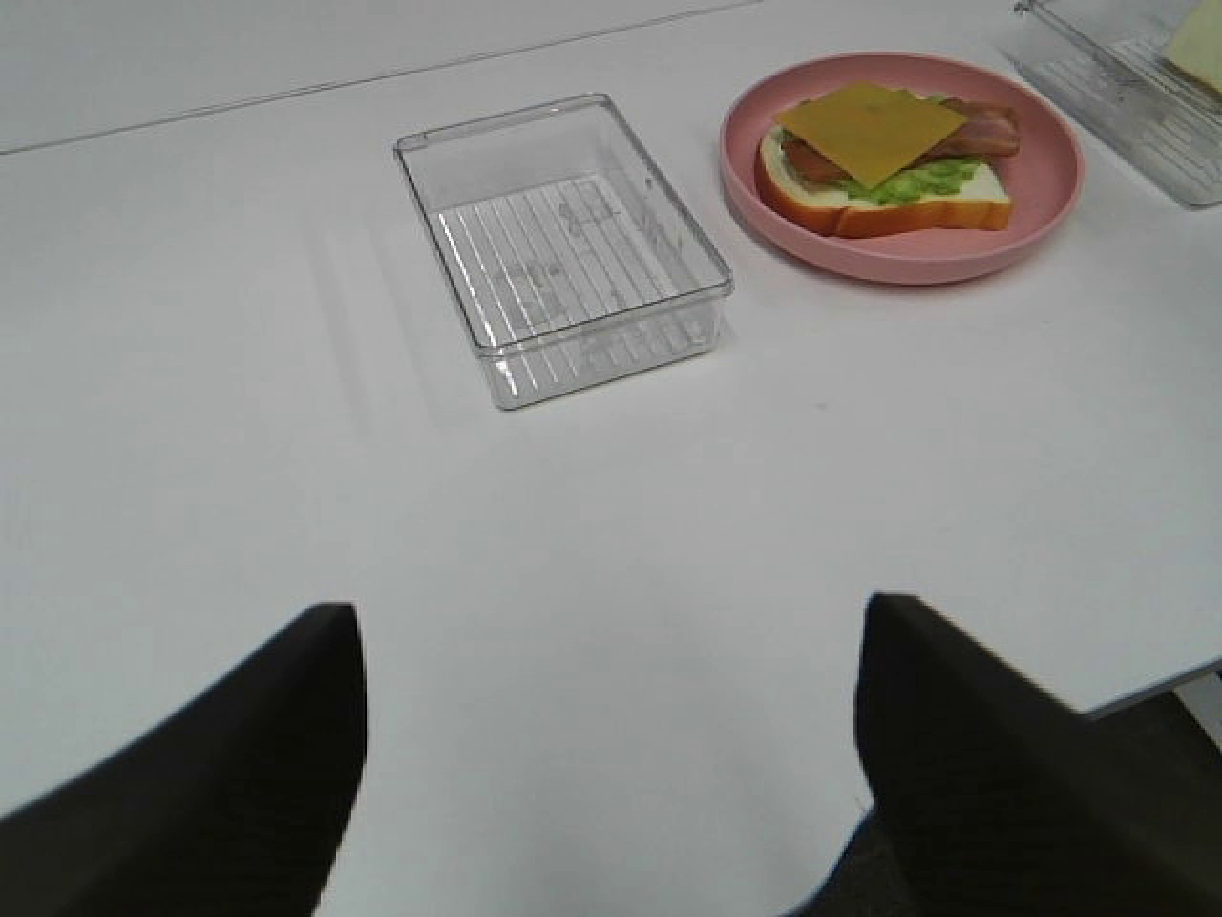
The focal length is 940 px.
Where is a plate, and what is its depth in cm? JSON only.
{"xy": [1041, 176], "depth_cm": 56.5}
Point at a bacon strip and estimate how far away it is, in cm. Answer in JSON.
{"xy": [990, 128], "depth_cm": 56.3}
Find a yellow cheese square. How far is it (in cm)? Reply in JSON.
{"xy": [871, 128], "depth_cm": 55.8}
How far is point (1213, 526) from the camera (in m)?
0.421
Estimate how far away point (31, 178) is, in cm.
61.3
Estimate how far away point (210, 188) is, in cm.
60.3
